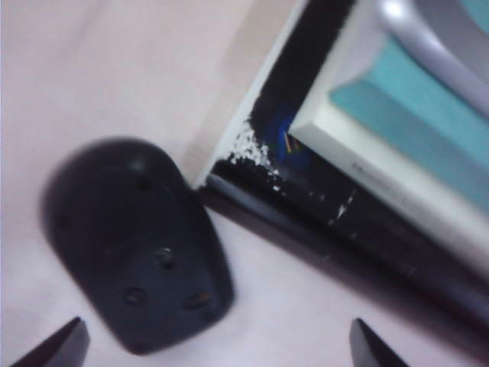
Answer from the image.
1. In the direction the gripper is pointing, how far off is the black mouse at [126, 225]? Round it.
4cm.
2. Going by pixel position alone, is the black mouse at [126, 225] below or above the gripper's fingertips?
Above.
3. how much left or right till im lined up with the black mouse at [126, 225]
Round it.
Left: 4cm.
